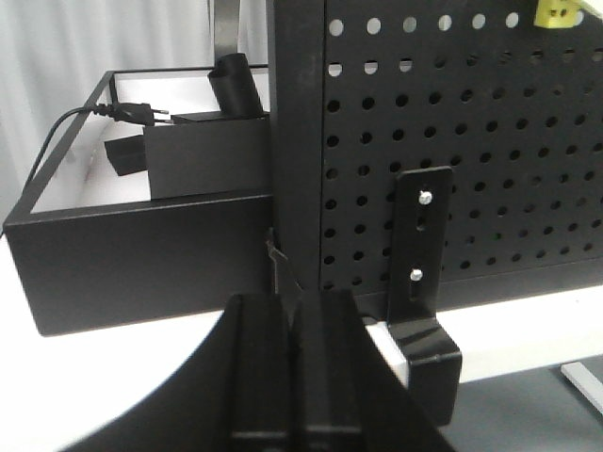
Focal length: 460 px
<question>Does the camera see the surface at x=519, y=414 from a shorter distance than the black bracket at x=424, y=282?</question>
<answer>Nope</answer>
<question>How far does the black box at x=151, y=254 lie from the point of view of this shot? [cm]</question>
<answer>Depth: 25 cm.</answer>
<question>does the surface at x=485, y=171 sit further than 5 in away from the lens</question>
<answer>Yep</answer>
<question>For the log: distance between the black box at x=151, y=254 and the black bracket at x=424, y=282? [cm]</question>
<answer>About 15 cm.</answer>
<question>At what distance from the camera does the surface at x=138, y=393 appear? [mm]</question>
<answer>226 mm.</answer>
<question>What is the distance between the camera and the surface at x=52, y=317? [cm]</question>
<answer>About 25 cm from the camera.</answer>
